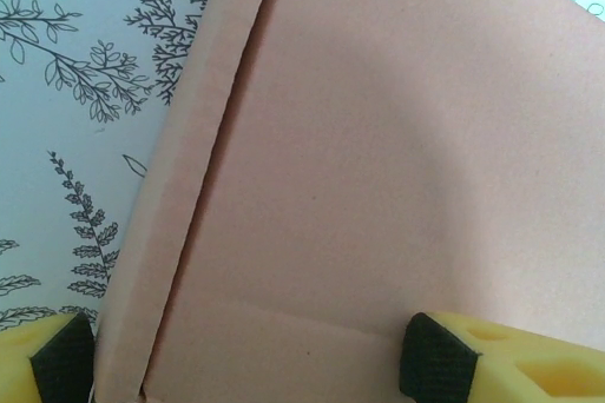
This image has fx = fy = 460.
| the paper box at 390,179 lateral offset from the gripper axis | Right by 3 cm. |
| the paper box at 390,179 forward offset from fingertips along the approach axis | 2 cm. |
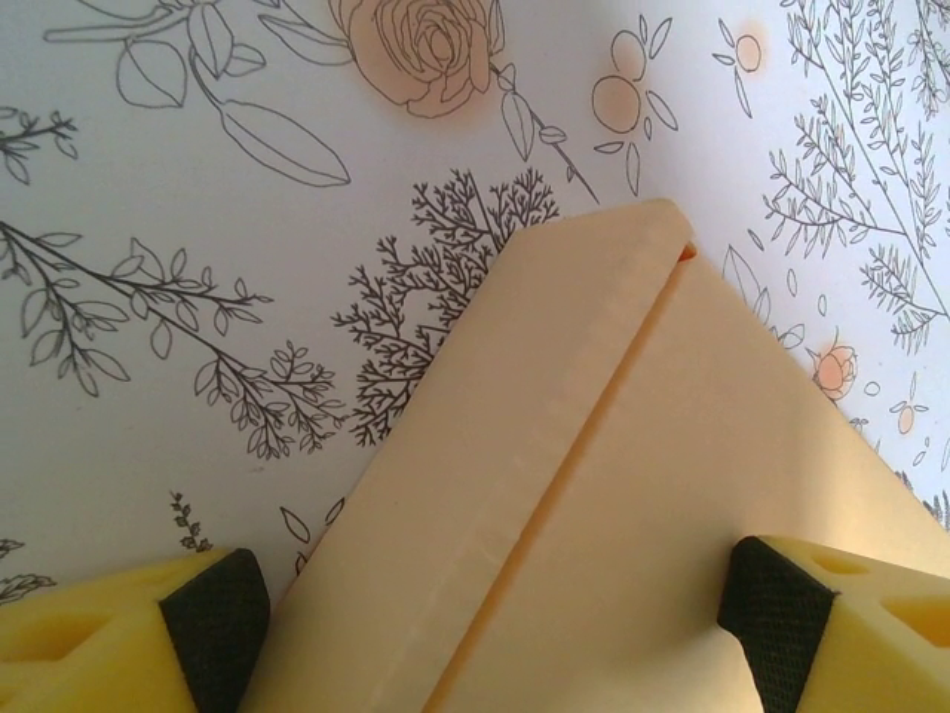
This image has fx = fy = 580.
| the box at 624,489 lateral offset from the gripper axis | Right by 2 cm. |
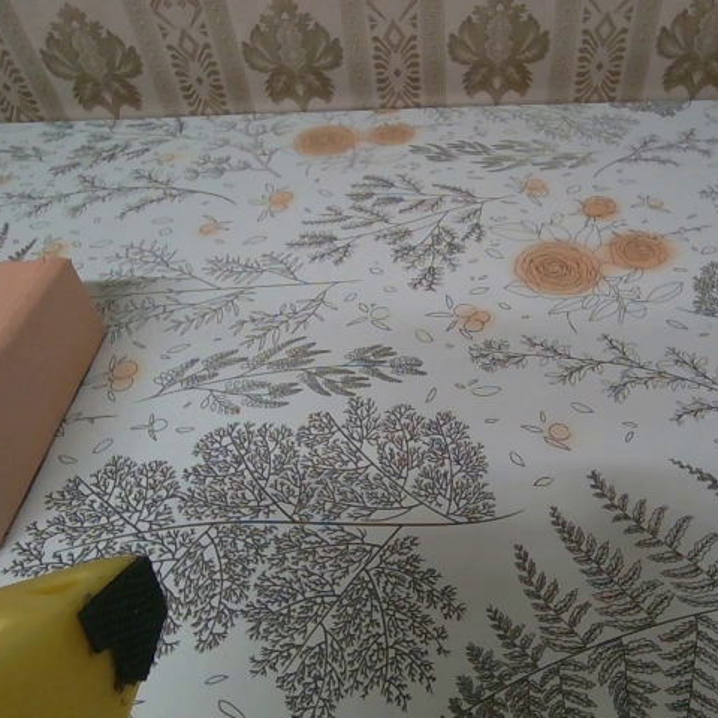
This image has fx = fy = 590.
| the pink box at 11,391 lateral offset from the gripper axis | Left by 14 cm. |
